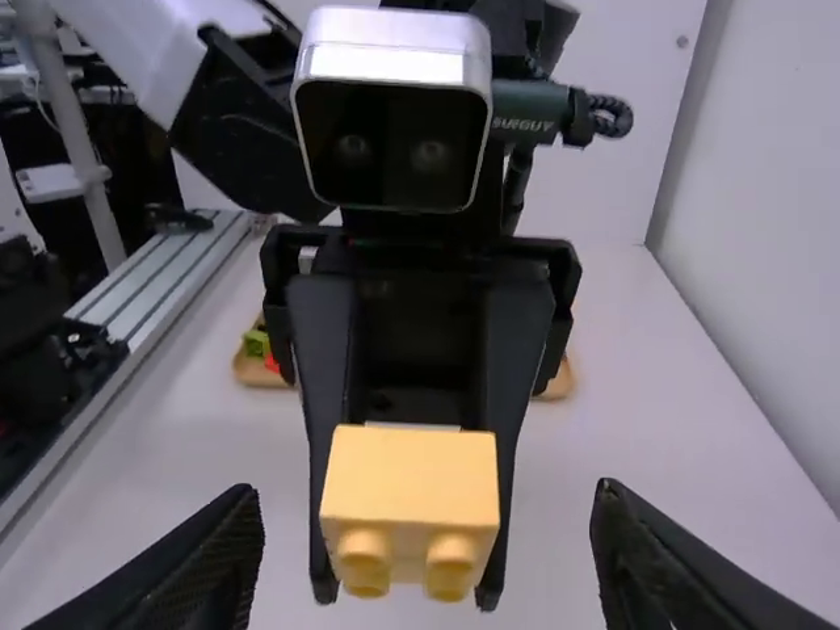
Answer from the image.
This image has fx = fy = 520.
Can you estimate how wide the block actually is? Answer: 3.2 cm
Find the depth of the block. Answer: 9.2 cm
